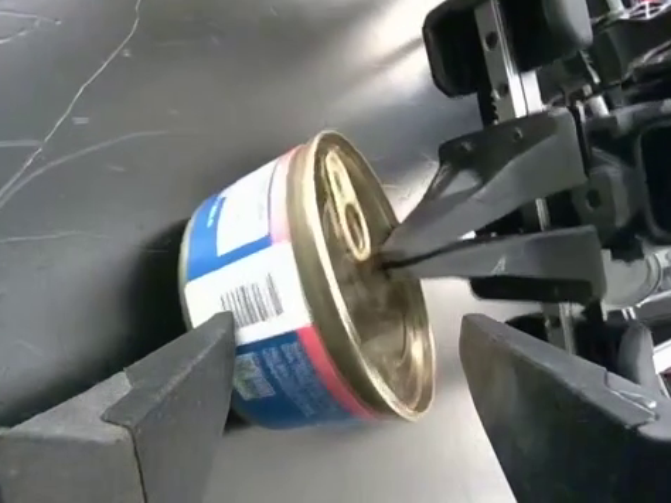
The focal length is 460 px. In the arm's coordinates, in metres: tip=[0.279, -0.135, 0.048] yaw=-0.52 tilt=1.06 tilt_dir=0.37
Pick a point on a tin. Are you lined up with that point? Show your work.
Tin: at (276, 319)
Spot straight below the gripper: (350, 332)
Error right in the picture: about -0.015 m
Error up in the picture: about 0.003 m
Picture right, in the arm's axes = (cos(yaw), sin(yaw)) = (cos(-0.52), sin(-0.52)) = (0.868, -0.497)
Picture up, in the arm's axes = (-sin(yaw), cos(yaw)) = (0.497, 0.868)
Move = error right * picture right + error up * picture up = -0.015 * (0.868, -0.497) + 0.003 * (0.497, 0.868) = (-0.012, 0.010) m
New position = tip + move = (0.279, -0.135) + (-0.012, 0.010) = (0.267, -0.125) m
Length of the move = sqrt((-0.012)^2 + 0.010^2) = 0.016 m
Lined up (within 0.02 m)? 0.016 < 0.02, so yes
